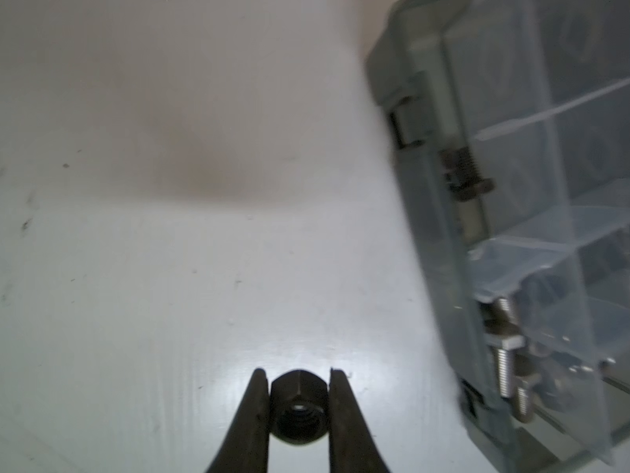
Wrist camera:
The black nut at pixel [297, 409] sits 0.084 m from the camera.
The actual distance between the black screw at pixel [463, 175] and the black nut at pixel [297, 409] is close to 0.172 m.
Seen from the camera, the black screw at pixel [463, 175] lies at a depth of 0.186 m.
The surface at [156, 216] sits 0.162 m from the camera.
A string stretched from the surface at [92, 60] to the surface at [179, 70] would measure 0.048 m.
